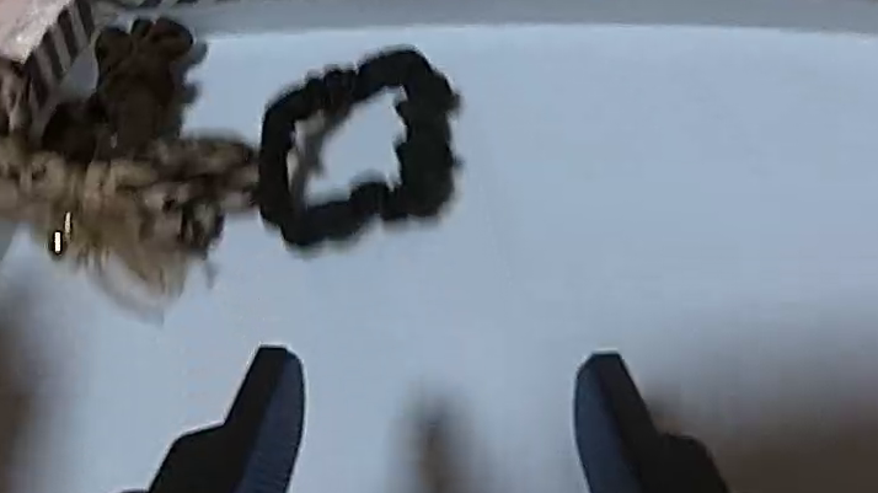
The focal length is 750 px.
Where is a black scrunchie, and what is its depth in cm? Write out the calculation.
Position in the image: (427, 165)
Edge pixels: (259, 173), (450, 123)
Apparent size = √((450 - 259)² + (173 - 123)²) = 197 px
Actual size ≈ 5.7 cm
Distance from the camera = focal length × actual size / apparent size = 750 × 5.7 / 197 = 21.7 cm
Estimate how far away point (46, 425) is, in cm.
20.4
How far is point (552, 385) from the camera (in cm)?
16.6
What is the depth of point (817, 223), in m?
0.166
